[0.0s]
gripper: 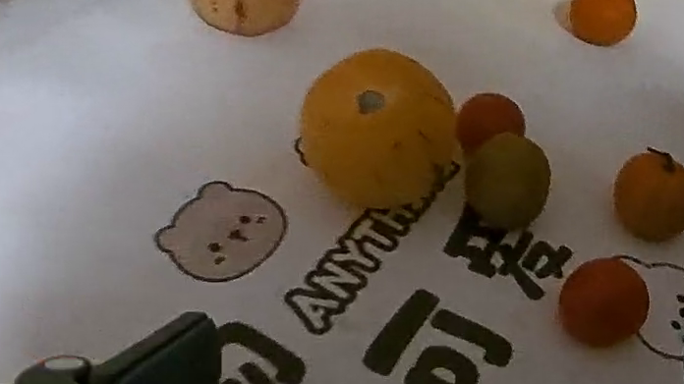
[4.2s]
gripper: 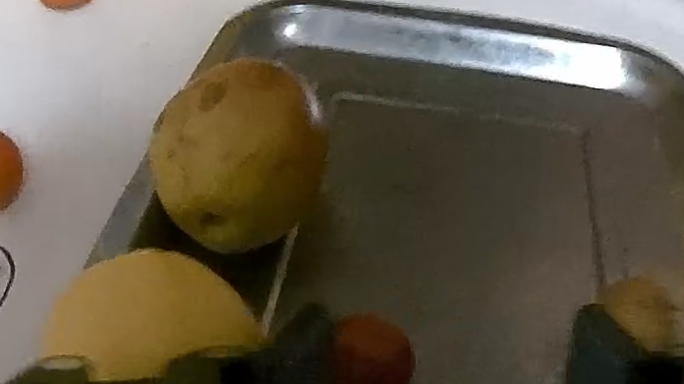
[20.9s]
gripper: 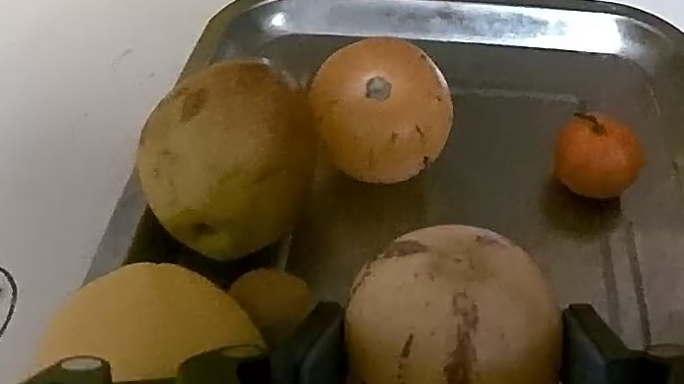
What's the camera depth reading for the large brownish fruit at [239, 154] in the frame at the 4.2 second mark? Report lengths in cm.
18.7 cm

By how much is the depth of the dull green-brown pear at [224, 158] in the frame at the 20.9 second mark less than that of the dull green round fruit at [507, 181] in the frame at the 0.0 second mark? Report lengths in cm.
3.4 cm

